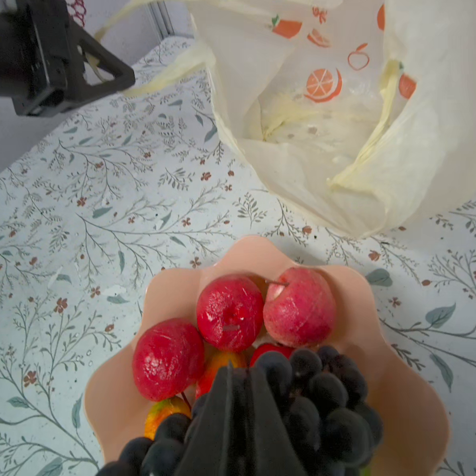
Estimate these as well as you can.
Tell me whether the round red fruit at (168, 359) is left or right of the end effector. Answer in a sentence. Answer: Pretty sure it's left.
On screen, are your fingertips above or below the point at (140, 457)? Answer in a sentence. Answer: In the photo, the fingertips are above the point at (140, 457).
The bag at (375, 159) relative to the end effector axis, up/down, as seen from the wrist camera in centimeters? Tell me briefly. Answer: Should be 3.9 cm up.
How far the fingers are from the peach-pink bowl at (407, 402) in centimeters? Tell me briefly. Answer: Estimated at 15.8 cm.
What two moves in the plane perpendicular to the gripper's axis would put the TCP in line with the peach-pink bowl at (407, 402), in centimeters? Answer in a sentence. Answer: You'd move 11.5 cm to the right and 9.3 cm down.
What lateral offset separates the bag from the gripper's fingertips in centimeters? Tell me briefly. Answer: Looks like 11.0 cm to the right.
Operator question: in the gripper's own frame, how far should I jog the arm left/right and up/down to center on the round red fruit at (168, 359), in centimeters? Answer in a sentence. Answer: Aligning the claw with the round red fruit at (168, 359) in the end effector's frame takes 5.8 cm to the left and 9.0 cm down.
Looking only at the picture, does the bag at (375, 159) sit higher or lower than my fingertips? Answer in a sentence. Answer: In the picture, the bag at (375, 159) appears higher than the fingertips.
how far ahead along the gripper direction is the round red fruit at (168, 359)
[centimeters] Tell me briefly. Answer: 8.4 cm.
